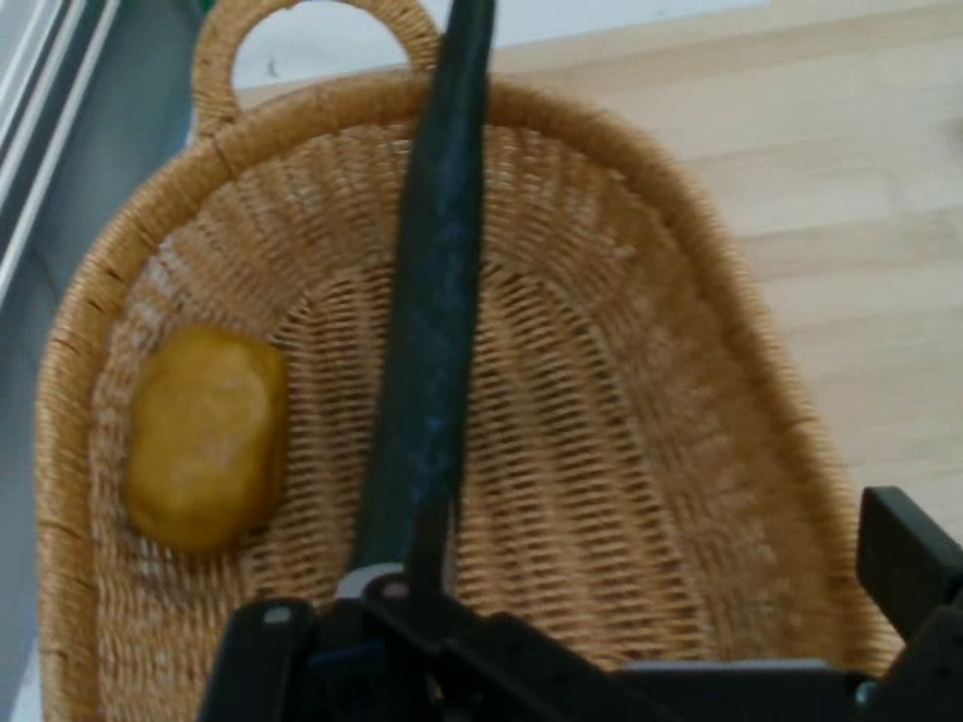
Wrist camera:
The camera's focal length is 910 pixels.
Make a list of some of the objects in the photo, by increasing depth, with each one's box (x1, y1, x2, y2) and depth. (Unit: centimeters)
yellow potato: [126, 326, 287, 554]; 33.6 cm
brown wicker basket: [36, 0, 888, 722]; 36.2 cm

